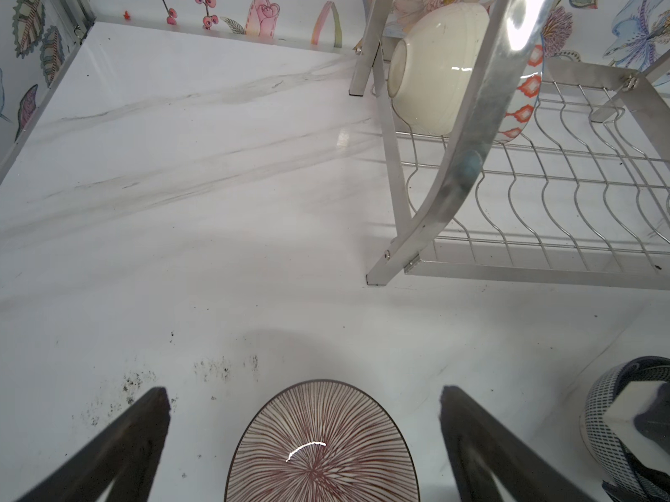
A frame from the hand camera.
Does point column 3, row 177 lie farther from the camera than point column 150, row 87?
Answer: no
Range to point column 230, row 168? Roughly is fine. Answer in a sentence.
Answer: Seen from the camera, point column 230, row 168 lies at a depth of 12 inches.
is point column 227, row 414 further away than 6 inches from cam
Answer: yes
Point column 24, row 231 closer than point column 57, row 101?
Answer: yes
please estimate depth for point column 73, row 117
Roughly is fine. Answer in a sentence.
Answer: From the look of it, point column 73, row 117 is 12 inches from the camera.
